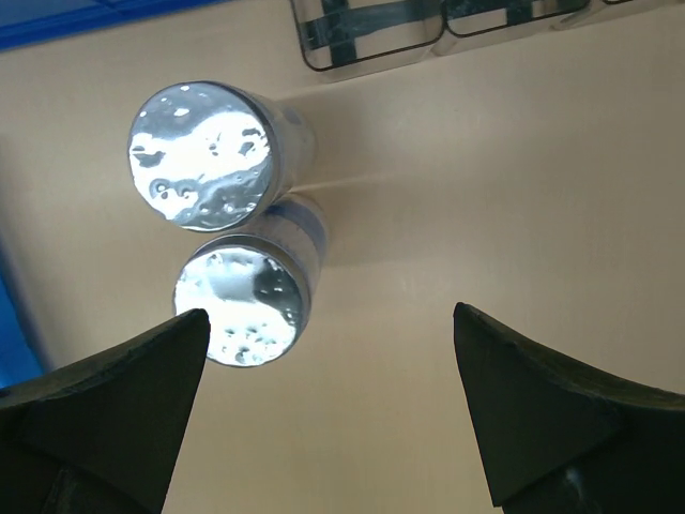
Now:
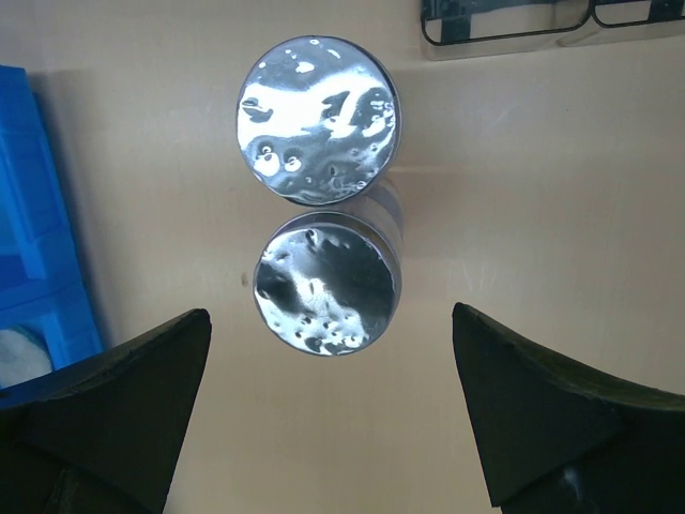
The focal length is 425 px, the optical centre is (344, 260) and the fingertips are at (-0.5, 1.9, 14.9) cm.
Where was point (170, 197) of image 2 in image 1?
[100, 247]
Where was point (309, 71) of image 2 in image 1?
[186, 114]
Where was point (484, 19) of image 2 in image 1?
[366, 41]
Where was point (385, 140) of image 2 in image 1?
[264, 164]
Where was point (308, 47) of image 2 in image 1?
[181, 94]
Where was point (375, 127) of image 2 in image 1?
[253, 154]
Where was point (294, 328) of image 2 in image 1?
[220, 345]
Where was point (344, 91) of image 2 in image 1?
[220, 127]
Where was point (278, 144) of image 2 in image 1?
[171, 181]
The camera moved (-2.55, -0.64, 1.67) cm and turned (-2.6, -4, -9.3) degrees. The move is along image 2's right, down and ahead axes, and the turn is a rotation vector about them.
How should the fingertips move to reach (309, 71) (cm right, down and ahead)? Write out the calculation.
In image 1: (186, 114)
Lens distortion: small
With the camera's turn undone = (186, 114) rotated by (2.6, 4, 9.3) degrees = (243, 74)
Disparity in x = 243 - 309 = -66 px
Pixels from centre = 243 - 344 = -101 px
Depth = (focal length * move right - pixels from centre * move ahead) / disparity = (425 * (-2.55) - (-101) * 1.67) / (-66) = (-1083.75 - (-168.67)) / (-66) = -915.08 / (-66) = 13.9 cm
Right of the camera = (x - centre x) * depth / focal length = (309 - 344) * 13.9 / 425 = -1.1 cm
Down from the camera = (y - centre y) * depth / focal length = (71 - 260) * 13.9 / 425 = -6.2 cm
From the fingertips = (right, down, depth) - fingertips = (-1.1, -6.2, 13.9) - (-0.5, 1.9, 14.9) = (-0.6, -8.1, -1.0) cm
Between the fingers? no
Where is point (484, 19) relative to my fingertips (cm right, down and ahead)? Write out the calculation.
In image 1: (366, 41)
Lens distortion: small
With the camera's turn undone = (366, 41) rotated by (2.6, 4, 9.3) degrees = (435, 23)
Disparity in x = 435 - 484 = -49 px
Pixels from centre = 435 - 344 = 91 px
Depth = (focal length * move right - pixels from centre * move ahead) / disparity = (425 * (-2.55) - 91 * 1.67) / (-49) = (-1083.75 - 151.97) / (-49) = -1235.72 / (-49) = 25.2 cm
Right of the camera: about 8.4 cm
Down from the camera: about -14.5 cm
From the fingertips = (right, down, depth) - fingertips = (8.4, -14.5, 25.2) - (-0.5, 1.9, 14.9) = (8.9, -16.4, 10.3) cm
Between the fingers? no
